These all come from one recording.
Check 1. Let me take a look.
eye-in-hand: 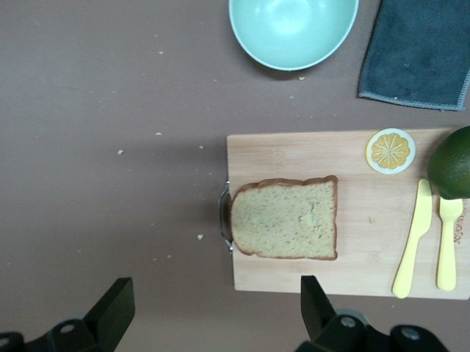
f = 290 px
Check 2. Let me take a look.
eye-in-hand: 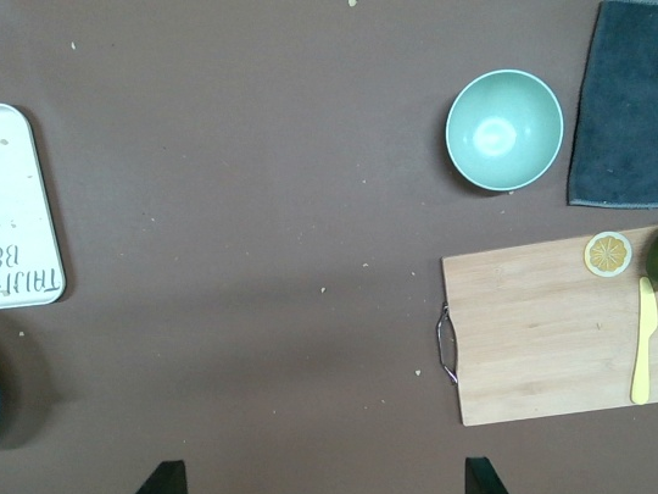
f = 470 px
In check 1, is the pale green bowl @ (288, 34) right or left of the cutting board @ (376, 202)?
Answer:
Left
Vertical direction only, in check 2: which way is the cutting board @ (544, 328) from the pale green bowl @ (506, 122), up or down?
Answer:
Down
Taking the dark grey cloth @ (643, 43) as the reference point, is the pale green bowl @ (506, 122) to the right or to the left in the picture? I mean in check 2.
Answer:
Left
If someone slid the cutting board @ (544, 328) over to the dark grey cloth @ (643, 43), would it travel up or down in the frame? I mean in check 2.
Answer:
Up
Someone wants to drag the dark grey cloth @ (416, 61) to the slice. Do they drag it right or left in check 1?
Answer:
Left
